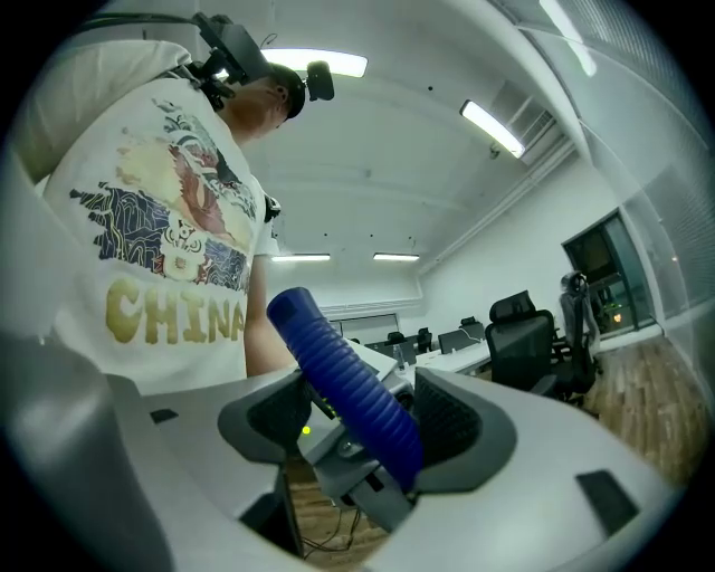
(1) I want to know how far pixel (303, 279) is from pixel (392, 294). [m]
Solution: 2.65 m
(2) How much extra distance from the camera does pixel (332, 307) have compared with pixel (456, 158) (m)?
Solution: 2.29 m
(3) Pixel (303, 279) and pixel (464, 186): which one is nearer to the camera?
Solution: pixel (464, 186)
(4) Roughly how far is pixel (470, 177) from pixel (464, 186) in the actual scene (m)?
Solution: 0.23 m
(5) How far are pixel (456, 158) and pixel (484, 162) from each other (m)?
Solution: 0.62 m
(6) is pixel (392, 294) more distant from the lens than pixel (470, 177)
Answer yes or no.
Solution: yes
